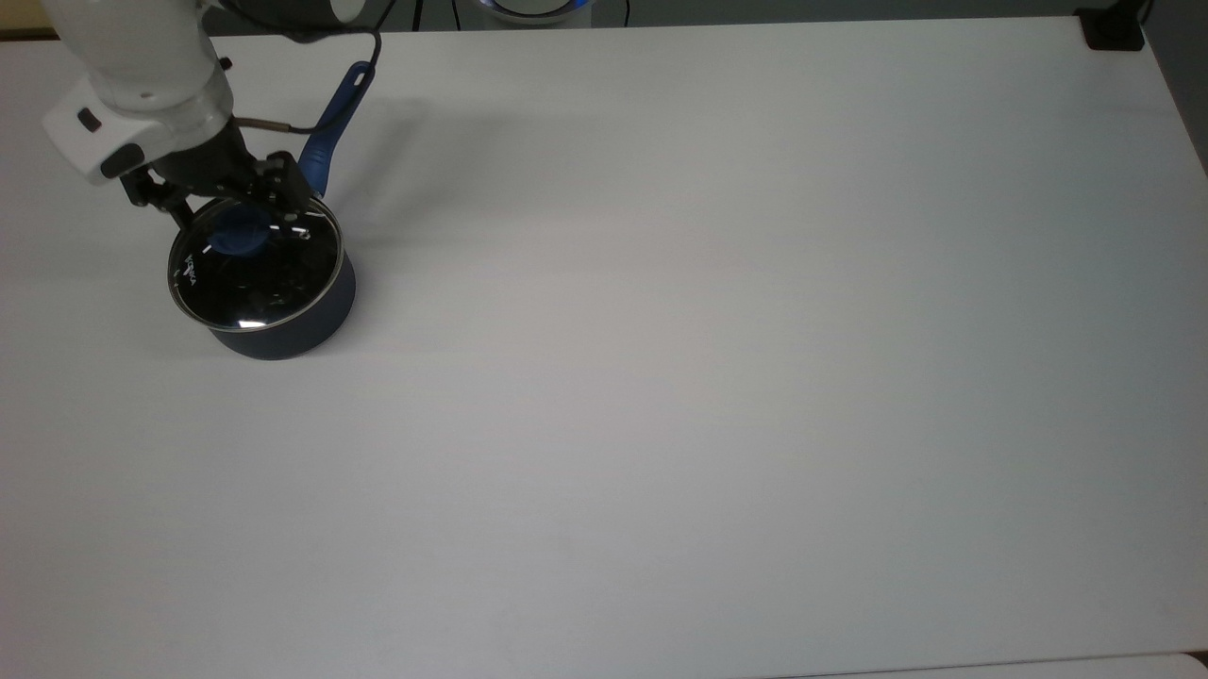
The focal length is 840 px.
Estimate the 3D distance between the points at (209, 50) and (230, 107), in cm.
5.2
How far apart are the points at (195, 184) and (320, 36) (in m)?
0.177
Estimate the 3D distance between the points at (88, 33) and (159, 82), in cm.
5.6
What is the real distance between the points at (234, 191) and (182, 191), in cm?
4.6
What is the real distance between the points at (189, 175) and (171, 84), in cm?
10.6
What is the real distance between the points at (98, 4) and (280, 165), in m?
0.219
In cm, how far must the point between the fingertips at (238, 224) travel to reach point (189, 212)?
4.5
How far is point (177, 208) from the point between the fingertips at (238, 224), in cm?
5.4
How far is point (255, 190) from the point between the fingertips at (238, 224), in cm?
6.9
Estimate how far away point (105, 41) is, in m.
0.530
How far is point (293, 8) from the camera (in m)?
0.565
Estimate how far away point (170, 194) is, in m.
0.729
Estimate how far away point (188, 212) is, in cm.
79.2
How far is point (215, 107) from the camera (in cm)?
62.6
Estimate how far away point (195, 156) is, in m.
0.653
